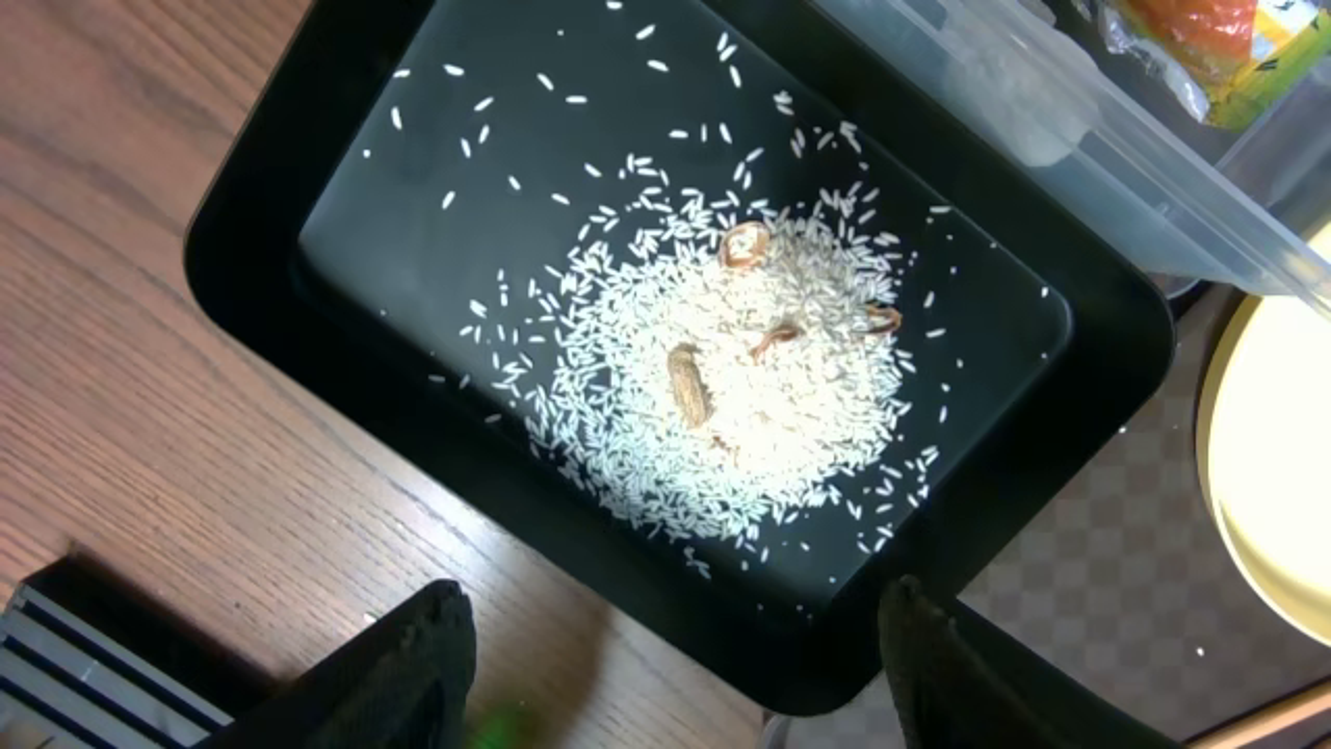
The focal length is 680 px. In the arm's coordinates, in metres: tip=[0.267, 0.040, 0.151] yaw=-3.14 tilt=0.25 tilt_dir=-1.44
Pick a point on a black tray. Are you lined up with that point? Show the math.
Black tray: pixel (340, 271)
Where the gripper would land: (681, 383)
Error right in the picture: about -0.128 m
Error up in the picture: about 0.038 m
Picture right, in the arm's axes = (cos(yaw), sin(yaw)) = (cos(-3.14), sin(-3.14)) = (-1.000, -0.002)
Picture up, in the arm's axes = (-sin(yaw), cos(yaw)) = (0.002, -1.000)
Move = error right * picture right + error up * picture up = -0.128 * (-1.000, -0.002) + 0.038 * (0.002, -1.000) = (0.128, -0.038) m
Goal = tip + move = (0.267, 0.040) + (0.128, -0.038) = (0.395, 0.002) m
Length of the move = sqrt(0.128^2 + (-0.038)^2) = 0.134 m
Lined up (within 0.02 m)? 0.134 >= 0.02, so no
